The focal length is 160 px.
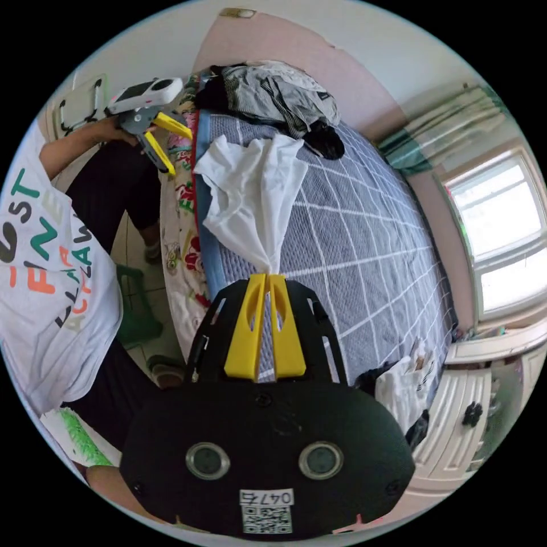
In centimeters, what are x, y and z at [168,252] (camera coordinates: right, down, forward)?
(-18.1, -4.1, 23.4)

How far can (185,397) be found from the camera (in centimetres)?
4.2

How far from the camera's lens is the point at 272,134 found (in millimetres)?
378

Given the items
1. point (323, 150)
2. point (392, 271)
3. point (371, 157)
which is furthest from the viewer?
point (371, 157)

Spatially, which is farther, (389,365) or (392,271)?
(392,271)

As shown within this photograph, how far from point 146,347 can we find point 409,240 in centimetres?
139.1

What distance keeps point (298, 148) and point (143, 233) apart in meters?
0.555

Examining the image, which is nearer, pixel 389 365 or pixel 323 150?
pixel 389 365

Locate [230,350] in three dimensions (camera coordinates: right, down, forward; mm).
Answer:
(-20, 33, 65)

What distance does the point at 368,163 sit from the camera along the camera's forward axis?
27.96 inches

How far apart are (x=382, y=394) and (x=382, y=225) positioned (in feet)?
1.978

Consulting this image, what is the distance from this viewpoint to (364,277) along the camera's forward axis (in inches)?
16.72

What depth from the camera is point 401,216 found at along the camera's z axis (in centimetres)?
72.8

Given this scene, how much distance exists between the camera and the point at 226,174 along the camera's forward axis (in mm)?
279

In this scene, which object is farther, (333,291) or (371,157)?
(371,157)

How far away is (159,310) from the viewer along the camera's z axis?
1.764 ft

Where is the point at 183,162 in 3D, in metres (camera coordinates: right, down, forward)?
(-0.192, -0.238, 0.250)

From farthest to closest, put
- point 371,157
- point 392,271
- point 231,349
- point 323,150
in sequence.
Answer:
point 371,157
point 392,271
point 323,150
point 231,349

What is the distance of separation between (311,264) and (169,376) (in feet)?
2.122

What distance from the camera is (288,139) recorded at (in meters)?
0.376

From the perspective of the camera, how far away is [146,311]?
1.576 feet

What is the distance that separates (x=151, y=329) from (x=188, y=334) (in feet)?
1.301

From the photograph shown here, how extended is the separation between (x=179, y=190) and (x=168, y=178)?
71mm
